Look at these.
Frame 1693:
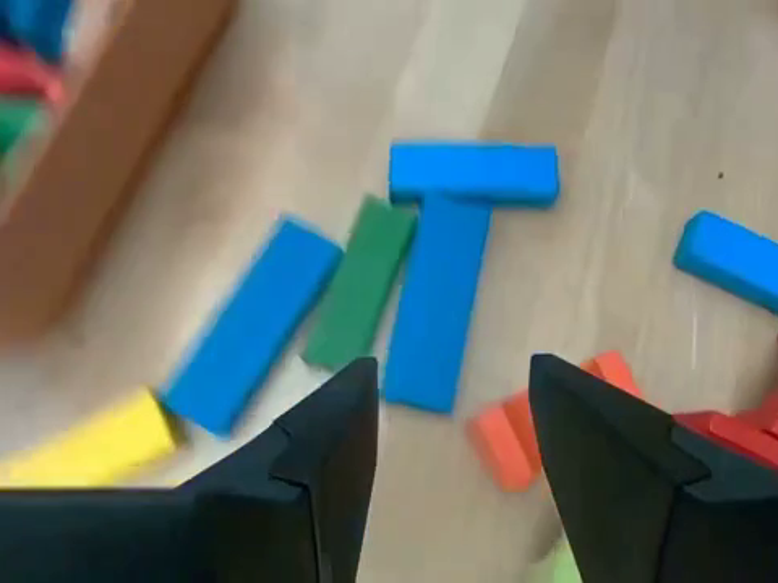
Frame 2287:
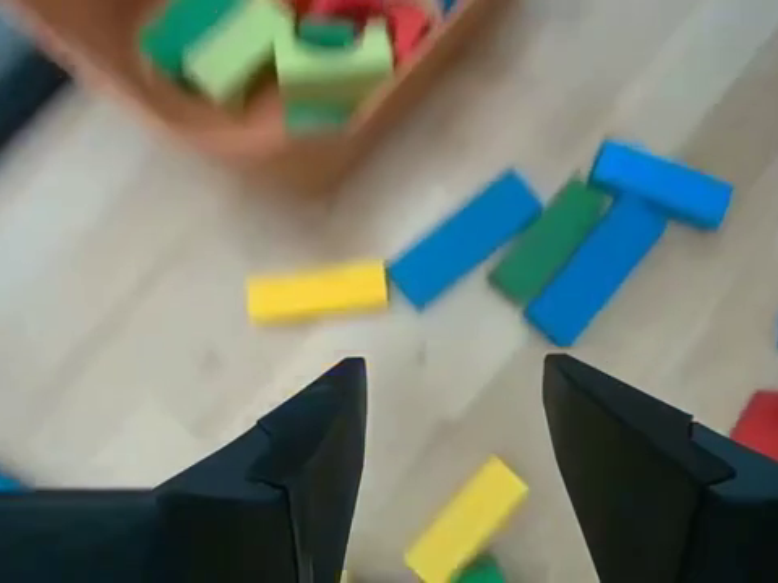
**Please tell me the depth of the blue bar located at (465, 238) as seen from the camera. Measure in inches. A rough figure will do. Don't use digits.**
eleven inches

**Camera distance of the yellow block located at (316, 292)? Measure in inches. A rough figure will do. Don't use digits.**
eleven inches

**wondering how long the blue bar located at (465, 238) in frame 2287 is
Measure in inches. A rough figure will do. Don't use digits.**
four inches

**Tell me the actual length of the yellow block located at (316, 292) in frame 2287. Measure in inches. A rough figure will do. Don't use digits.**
three inches

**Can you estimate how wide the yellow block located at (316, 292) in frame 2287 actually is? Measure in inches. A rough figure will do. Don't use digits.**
one inch

